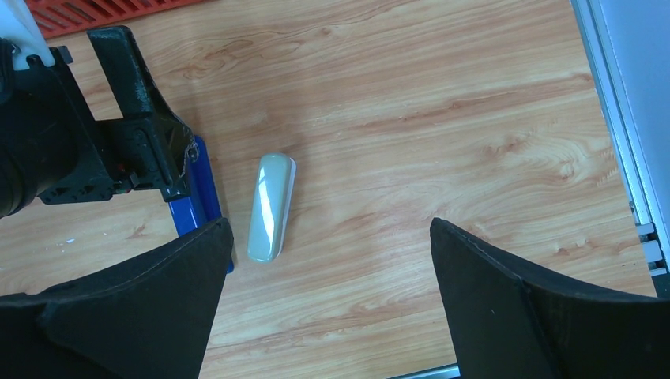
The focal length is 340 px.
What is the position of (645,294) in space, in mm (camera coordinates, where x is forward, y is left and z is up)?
(339, -317, -107)

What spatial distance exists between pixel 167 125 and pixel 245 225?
0.455ft

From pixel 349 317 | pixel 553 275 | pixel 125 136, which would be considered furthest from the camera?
pixel 349 317

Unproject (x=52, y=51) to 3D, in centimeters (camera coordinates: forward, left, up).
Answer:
(17.6, 14.7, 7.1)

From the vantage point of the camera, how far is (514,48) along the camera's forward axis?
358 millimetres

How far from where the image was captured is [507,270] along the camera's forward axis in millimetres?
86

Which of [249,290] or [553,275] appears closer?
[553,275]

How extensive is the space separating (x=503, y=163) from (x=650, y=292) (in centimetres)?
19.3

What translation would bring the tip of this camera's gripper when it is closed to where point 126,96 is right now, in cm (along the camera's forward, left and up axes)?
(5.6, 12.0, 7.3)

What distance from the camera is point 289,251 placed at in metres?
0.35

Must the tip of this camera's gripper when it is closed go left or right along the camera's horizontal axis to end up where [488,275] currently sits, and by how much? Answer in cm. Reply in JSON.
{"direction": "right", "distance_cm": 4.9}

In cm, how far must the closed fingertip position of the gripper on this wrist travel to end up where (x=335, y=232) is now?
20.5

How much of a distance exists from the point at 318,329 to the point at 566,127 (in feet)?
1.09

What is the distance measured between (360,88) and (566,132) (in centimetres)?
22.0

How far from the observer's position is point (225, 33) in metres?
0.37

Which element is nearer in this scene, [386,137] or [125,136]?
[125,136]

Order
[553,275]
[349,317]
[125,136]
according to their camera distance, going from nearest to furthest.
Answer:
[553,275], [125,136], [349,317]

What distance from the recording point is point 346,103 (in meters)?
0.36

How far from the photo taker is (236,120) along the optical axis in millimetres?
362

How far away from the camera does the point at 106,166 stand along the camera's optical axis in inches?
8.12

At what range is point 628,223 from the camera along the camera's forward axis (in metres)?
0.34

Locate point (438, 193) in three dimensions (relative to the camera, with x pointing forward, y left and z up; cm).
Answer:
(35.1, -11.0, -0.7)

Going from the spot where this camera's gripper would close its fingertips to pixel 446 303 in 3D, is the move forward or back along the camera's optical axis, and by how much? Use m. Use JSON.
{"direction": "back", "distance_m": 0.021}

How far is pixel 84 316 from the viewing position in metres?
0.06

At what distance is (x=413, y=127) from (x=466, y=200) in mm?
94

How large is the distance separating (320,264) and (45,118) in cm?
25.1
